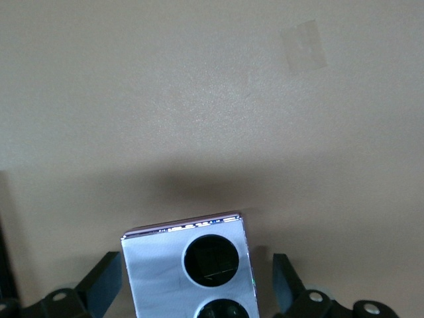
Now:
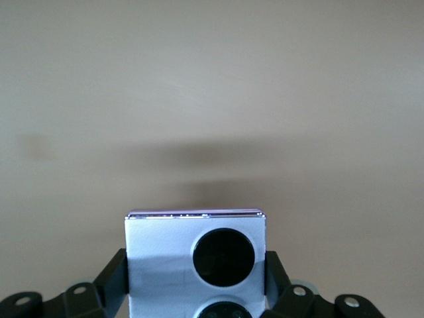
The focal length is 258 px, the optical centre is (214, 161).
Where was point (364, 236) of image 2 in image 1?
out of view
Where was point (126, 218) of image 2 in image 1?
moved
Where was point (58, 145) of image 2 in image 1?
[333, 32]
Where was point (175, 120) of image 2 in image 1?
out of view
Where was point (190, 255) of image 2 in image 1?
moved
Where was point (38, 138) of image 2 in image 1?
[298, 23]
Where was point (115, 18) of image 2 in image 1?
out of view
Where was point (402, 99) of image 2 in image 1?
out of view
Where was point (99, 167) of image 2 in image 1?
[408, 67]
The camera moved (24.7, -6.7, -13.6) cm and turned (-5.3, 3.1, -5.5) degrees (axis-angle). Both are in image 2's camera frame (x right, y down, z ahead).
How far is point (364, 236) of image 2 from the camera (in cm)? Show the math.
Match in image 1: out of view, so can't triangulate
Depth by eye ≈ 32.3 cm
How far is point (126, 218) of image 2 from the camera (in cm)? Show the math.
Match in image 1: it moved, so can't triangulate
Depth by eye ≈ 13.5 cm
